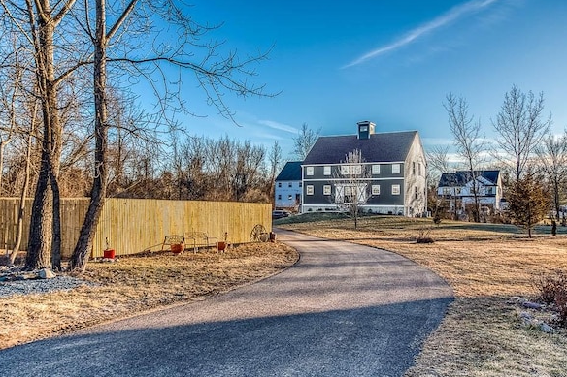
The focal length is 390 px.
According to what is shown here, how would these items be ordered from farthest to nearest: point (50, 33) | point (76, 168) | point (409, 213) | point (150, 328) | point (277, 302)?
point (409, 213) > point (76, 168) > point (50, 33) > point (277, 302) > point (150, 328)

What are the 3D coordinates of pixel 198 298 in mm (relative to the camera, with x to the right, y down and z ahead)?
(-1626, 2105, 7544)

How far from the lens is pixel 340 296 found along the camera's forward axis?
773cm

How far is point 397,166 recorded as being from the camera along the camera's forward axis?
123 ft

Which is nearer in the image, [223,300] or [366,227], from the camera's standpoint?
[223,300]

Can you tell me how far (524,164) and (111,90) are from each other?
35328 millimetres

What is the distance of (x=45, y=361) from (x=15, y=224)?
13.8 metres

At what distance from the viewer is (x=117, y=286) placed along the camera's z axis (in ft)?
27.5

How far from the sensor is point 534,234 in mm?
24949

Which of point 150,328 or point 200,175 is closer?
point 150,328

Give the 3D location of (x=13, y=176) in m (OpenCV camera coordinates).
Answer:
(-11.94, -0.51, 17.68)

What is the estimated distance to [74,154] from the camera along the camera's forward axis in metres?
13.4

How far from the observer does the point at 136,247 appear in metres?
13.9

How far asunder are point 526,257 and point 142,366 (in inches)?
574

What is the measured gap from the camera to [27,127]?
10514 millimetres

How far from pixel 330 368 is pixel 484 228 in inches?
1067

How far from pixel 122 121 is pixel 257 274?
510cm

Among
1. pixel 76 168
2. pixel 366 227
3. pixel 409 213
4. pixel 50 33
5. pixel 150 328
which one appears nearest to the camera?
pixel 150 328

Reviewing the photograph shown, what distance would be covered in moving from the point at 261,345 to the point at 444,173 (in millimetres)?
47509

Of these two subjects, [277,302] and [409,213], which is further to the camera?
[409,213]

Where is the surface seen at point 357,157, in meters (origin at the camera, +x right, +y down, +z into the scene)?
(6.74, -2.81, 35.54)

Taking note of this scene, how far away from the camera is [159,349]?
4.64m

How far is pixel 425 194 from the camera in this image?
4247 centimetres
